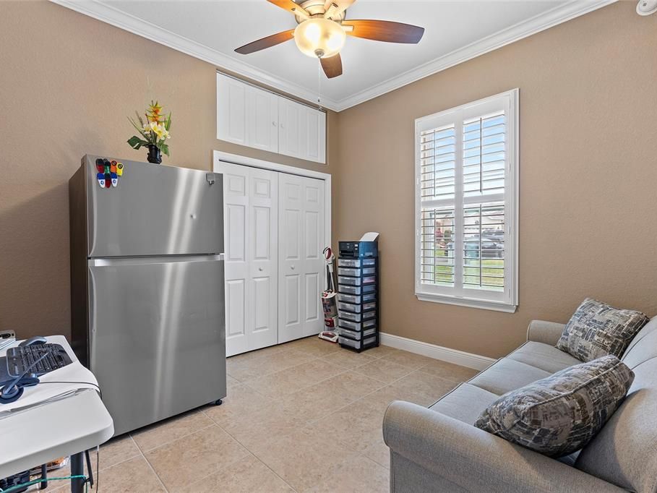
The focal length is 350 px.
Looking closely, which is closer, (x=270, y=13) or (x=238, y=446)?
(x=238, y=446)

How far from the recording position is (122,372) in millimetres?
2065

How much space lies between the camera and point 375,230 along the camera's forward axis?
13.0ft

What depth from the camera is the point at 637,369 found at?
4.16ft

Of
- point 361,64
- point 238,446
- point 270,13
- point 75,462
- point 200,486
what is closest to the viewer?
point 75,462

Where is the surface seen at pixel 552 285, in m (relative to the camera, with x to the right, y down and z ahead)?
(1.75, 0.30, 2.70)

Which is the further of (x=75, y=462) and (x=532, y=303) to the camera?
(x=532, y=303)

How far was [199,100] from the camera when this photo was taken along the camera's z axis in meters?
3.17

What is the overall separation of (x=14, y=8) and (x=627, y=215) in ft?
14.2

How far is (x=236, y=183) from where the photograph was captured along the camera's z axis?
3.49 m

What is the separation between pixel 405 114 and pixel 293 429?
3121mm

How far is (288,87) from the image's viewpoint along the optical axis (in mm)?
3808

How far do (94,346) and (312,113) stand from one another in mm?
3274

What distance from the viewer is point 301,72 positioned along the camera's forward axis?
3583mm

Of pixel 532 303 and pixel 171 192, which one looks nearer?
pixel 171 192

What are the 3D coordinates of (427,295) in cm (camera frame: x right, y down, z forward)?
(99, 49, 346)

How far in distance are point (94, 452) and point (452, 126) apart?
361 centimetres

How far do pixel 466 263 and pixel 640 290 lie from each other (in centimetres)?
119

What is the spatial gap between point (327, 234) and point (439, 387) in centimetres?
223

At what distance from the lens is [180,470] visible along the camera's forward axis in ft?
5.89

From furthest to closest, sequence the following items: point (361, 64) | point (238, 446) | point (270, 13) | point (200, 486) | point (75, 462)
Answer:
1. point (361, 64)
2. point (270, 13)
3. point (238, 446)
4. point (200, 486)
5. point (75, 462)

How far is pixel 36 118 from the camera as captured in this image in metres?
2.36

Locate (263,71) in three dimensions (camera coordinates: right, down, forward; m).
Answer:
(-0.67, -1.79, 3.55)
